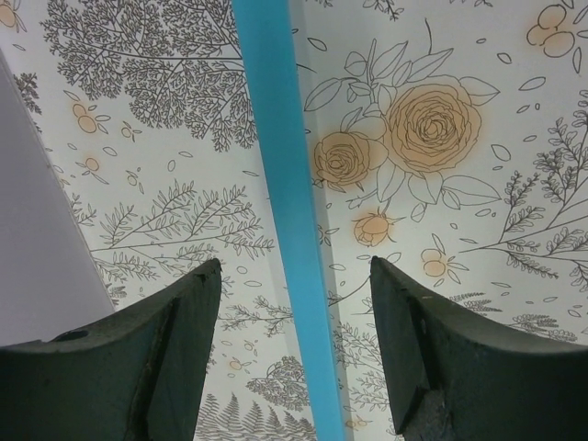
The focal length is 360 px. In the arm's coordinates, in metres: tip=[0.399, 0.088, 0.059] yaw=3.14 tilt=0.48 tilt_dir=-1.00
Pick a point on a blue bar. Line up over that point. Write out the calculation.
Blue bar: at (264, 28)
Where the gripper would land: (315, 228)
Offset right in the picture ≈ -0.022 m
Offset up in the picture ≈ 0.089 m
Picture right, in the arm's axes = (cos(yaw), sin(yaw)) = (cos(3.14), sin(3.14)) = (-1.000, 0.002)
Picture up, in the arm's axes = (-sin(yaw), cos(yaw)) = (-0.002, -1.000)
Move = offset right * picture right + offset up * picture up = -0.022 * (-1.000, 0.002) + 0.089 * (-0.002, -1.000) = (0.022, -0.089) m
Target = tip + move = (0.399, 0.088) + (0.022, -0.089) = (0.421, -0.001) m
Distance to move = sqrt(0.022^2 + (-0.089)^2) = 0.092 m
Already lined up (within 0.02 m)? 0.092 >= 0.02, so no
